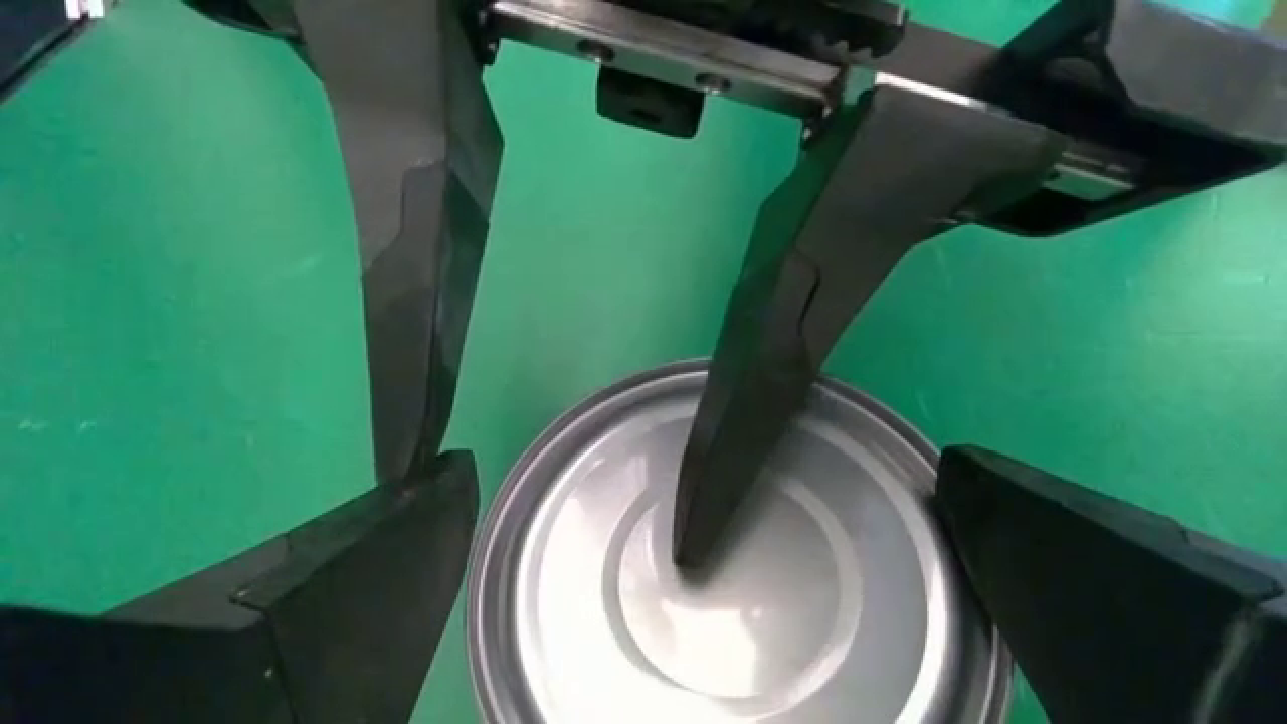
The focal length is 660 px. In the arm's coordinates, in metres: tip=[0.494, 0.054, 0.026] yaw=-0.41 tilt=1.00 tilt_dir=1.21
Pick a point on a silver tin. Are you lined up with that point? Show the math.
Silver tin: pixel (829, 632)
Going straight down, the gripper lands at: (719, 478)
Error right in the picture ≈ 0.018 m
Error up in the picture ≈ -0.021 m
Picture right, in the arm's axes = (cos(yaw), sin(yaw)) = (cos(-0.41), sin(-0.41)) = (0.917, -0.399)
Picture up, in the arm's axes = (-sin(yaw), cos(yaw)) = (0.399, 0.917)
Move = error right × picture right + error up × picture up = 0.018 × (0.917, -0.399) + (-0.021) × (0.399, 0.917) = (0.008, -0.026) m
New position = tip + move = (0.494, 0.054) + (0.008, -0.026) = (0.502, 0.028) m
Distance to move = √(0.008² + (-0.026)²) = 0.027 m
Lined up (within 0.02 m)? 0.027 ≥ 0.02, so no
